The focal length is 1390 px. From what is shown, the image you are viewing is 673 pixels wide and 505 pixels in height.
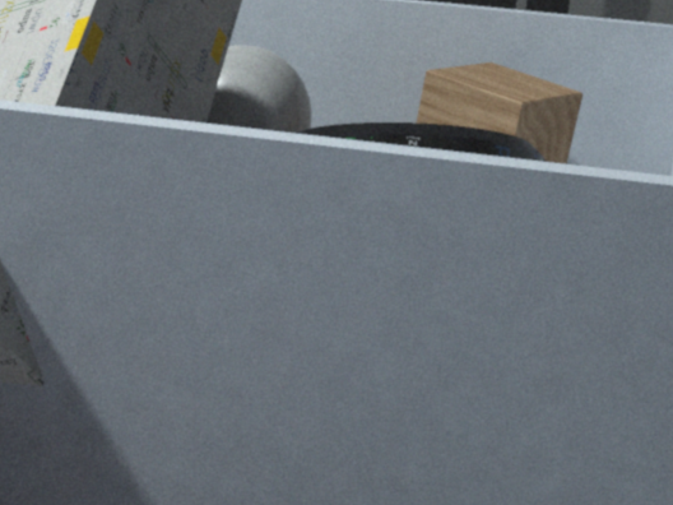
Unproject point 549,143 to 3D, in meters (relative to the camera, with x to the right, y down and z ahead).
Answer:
(0.084, -0.043, 0.549)

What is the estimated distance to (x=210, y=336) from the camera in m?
0.343

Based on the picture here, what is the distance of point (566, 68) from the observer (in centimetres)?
59.6

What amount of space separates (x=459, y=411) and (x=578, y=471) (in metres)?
0.032

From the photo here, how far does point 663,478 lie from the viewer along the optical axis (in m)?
0.331

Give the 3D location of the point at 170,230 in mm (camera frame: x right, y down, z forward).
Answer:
(-40, -5, 337)

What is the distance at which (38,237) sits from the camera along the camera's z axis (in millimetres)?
344

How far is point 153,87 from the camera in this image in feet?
1.394

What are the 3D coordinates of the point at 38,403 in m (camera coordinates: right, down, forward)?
(-0.076, 0.039, 0.357)

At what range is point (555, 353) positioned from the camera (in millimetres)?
327

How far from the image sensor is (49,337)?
1.153ft

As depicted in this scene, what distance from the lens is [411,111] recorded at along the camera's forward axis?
61.4cm

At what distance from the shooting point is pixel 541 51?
596 millimetres
